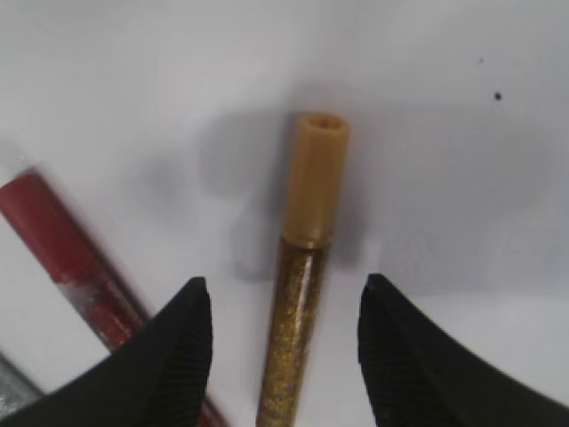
The camera depth at the red glue @ 71,258 is 0.132 metres.
The estimated depth of the gold glue @ 307,268 from the camera is 0.117 metres.
The spot at 319,215 appears at a camera distance of 0.109 metres.
Seen from the camera, the spot at 354,90 lies at a depth of 0.106 metres.
Of the spot at 149,404 and the spot at 346,84, the lower depth value goes to the spot at 149,404.
The distance from the camera to the spot at 222,284 is 0.141 metres.
